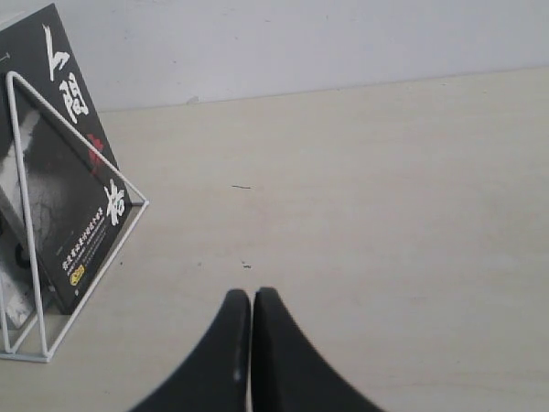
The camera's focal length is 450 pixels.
The horizontal offset in the image from the tool tip to the black-covered book at (55, 182) is 6.1 in left.
The alignment correction needed for the rack at (8, 352) in the end effector's frame is 7.2 in left and 6.1 in down.
Moving straight along its axis, the tool tip reaches the level of the rack at (8, 352) after 7.2 in.
